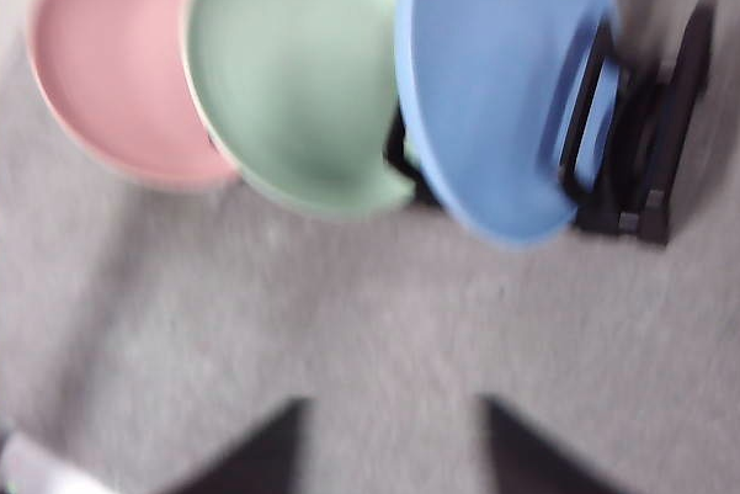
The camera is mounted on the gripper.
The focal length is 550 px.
Should the operator aim the camera further left or right to frame the blue plate seen at x=498, y=105 in the middle? Right
Nudging the blue plate seen at x=498, y=105 so it sits nearer the image's vertical centre line means moving it which way, left or right? Left
